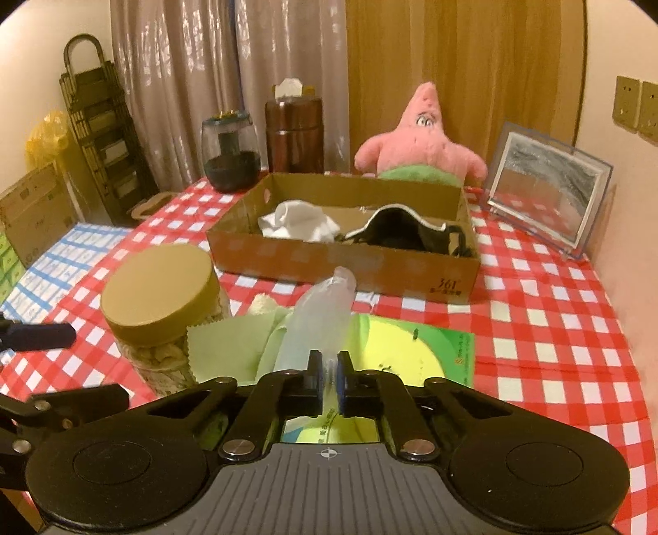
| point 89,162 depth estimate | 56.5 in |
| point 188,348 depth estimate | 7.3 in |
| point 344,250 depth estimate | 13.0 in |
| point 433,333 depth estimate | 8.1 in |
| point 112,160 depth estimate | 65.2 in |
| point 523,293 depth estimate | 13.5 in |
